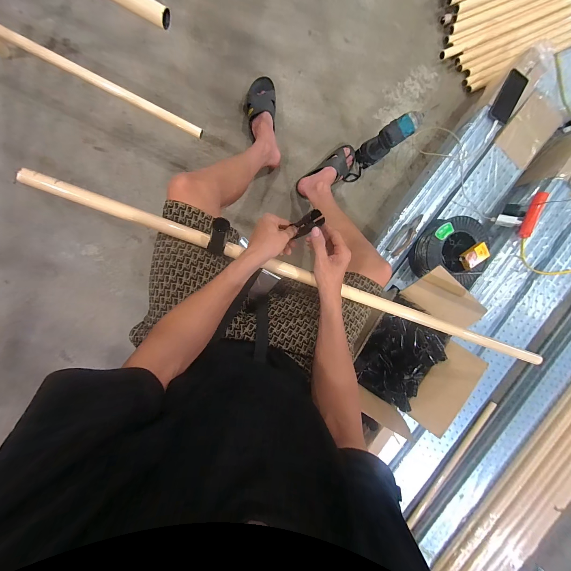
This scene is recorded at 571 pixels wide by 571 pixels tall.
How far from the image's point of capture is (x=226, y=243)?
482mm

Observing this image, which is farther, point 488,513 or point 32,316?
point 488,513

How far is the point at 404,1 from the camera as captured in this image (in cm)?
89.1

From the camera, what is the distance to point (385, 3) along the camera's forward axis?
2.897 ft

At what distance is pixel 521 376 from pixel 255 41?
175.4cm

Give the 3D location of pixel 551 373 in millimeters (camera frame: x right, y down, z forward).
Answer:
(1213, 400, 1132)

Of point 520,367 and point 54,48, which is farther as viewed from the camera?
point 520,367

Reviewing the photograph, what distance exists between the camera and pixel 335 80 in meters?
0.887

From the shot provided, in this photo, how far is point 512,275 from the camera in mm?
999

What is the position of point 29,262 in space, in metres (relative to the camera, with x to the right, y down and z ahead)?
(-0.821, -0.075, 0.798)

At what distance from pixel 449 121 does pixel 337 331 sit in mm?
1039

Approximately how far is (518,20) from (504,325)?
113.7 cm

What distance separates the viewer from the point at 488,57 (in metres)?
0.925

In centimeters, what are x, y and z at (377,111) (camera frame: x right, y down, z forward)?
(34.5, -65.0, 92.9)

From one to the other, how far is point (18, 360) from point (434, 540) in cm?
184.0

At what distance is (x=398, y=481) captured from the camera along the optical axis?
1069mm

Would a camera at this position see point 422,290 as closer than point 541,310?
Yes

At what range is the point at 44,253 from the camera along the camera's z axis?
31.48 inches

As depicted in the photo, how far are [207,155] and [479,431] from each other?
5.423 ft

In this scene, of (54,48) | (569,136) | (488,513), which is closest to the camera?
(54,48)

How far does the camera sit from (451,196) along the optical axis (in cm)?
91.1

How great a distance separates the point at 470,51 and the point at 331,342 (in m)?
1.222

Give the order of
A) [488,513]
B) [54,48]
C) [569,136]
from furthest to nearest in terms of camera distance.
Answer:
[488,513]
[569,136]
[54,48]
